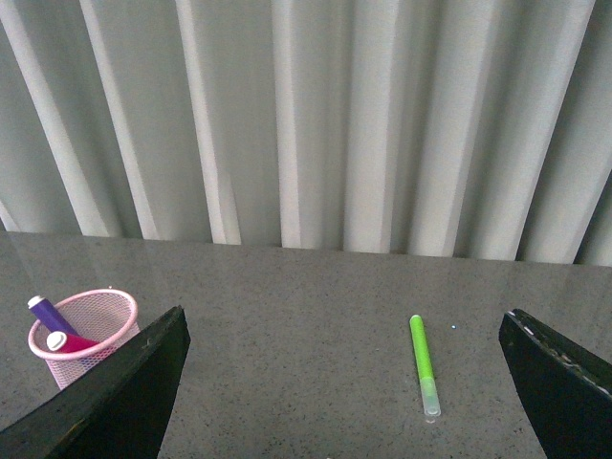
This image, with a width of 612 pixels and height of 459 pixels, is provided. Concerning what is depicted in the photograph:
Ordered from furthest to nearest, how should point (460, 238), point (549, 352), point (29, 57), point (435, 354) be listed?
1. point (460, 238)
2. point (29, 57)
3. point (435, 354)
4. point (549, 352)

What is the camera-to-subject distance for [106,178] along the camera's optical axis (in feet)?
2.195

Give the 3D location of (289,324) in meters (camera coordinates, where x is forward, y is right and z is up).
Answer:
(0.487, -0.022, -0.115)

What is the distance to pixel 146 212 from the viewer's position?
0.654m

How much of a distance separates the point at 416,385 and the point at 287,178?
0.345m

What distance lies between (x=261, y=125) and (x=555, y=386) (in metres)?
0.565

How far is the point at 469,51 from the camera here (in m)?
0.477

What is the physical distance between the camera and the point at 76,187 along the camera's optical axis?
0.644m

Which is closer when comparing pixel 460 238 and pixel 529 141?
pixel 529 141

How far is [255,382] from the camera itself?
407 millimetres

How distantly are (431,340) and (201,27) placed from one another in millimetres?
491

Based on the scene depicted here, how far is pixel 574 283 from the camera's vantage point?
1.837 ft

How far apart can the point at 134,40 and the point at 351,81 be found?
305mm

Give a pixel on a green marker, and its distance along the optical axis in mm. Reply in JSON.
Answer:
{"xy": [425, 366], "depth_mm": 407}

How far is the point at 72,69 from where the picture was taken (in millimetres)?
571

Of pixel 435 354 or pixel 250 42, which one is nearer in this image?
pixel 435 354

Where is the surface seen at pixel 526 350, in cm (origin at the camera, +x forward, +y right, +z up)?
(8.8, 5.1, -2.7)

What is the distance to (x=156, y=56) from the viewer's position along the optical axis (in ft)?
1.783
